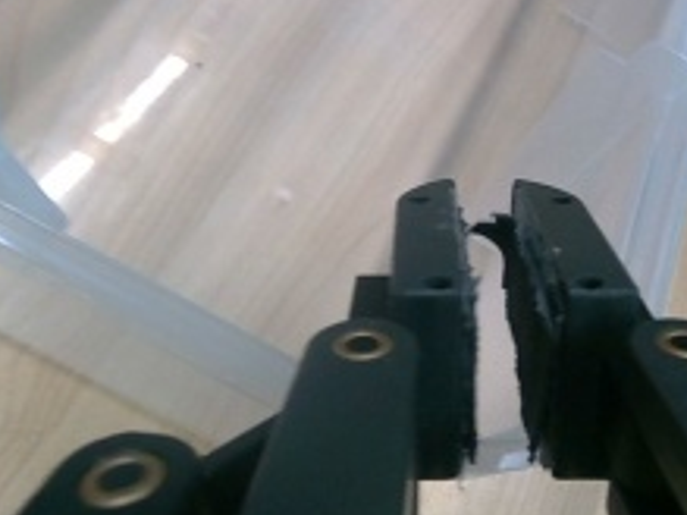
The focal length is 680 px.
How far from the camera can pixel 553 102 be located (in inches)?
10.12

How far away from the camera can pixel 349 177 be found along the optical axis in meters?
0.224

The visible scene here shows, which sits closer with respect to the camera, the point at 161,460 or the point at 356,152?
the point at 161,460

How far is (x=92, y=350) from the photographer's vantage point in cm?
18.5

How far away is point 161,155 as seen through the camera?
21.3 cm

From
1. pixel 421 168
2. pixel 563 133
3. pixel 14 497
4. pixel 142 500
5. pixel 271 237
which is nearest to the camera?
pixel 142 500

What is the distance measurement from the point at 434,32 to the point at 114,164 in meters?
0.127

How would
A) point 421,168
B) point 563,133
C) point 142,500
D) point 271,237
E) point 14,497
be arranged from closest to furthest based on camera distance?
point 142,500 → point 14,497 → point 271,237 → point 421,168 → point 563,133

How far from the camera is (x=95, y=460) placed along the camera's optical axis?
0.209ft

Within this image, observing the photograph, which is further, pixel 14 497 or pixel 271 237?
pixel 271 237

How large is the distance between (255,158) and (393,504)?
17.5cm

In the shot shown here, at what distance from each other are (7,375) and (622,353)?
158 millimetres

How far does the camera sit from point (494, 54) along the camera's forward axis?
0.852 ft

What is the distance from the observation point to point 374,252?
0.705 feet

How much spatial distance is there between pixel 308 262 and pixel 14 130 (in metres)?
0.092

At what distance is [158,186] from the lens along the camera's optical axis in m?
0.208

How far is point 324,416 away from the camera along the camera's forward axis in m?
0.065

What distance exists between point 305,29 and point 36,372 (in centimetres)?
14.1

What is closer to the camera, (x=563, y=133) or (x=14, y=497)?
(x=14, y=497)

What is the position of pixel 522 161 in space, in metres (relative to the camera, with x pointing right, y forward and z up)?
(0.066, 0.242, 0.035)

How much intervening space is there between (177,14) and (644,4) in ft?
0.669

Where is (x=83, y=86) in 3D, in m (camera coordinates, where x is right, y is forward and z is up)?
(-0.078, 0.216, 0.052)

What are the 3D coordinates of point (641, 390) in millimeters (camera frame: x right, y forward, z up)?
(31, 68, -14)
